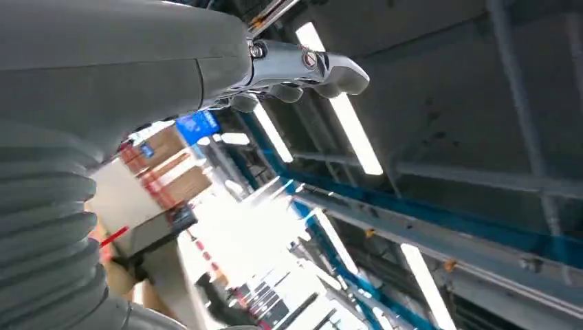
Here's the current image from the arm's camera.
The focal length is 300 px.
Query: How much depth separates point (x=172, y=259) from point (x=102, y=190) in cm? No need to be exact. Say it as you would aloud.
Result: Twenty-three centimetres
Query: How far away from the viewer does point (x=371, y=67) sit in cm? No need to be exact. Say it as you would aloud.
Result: Two hundred fifty-one centimetres
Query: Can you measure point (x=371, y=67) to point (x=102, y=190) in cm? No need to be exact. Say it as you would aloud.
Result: Two hundred fourteen centimetres
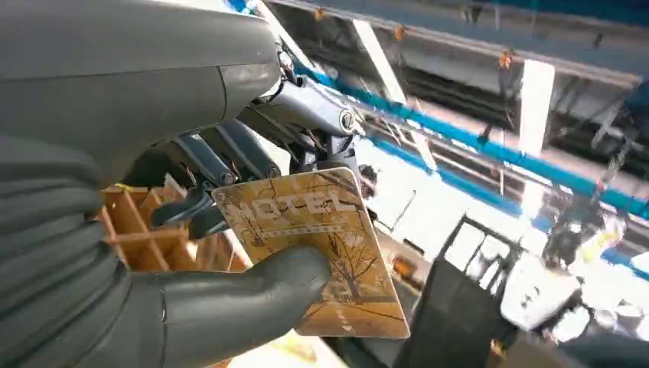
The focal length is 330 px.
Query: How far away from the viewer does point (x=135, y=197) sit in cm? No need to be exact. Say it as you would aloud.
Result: Thirty-five centimetres
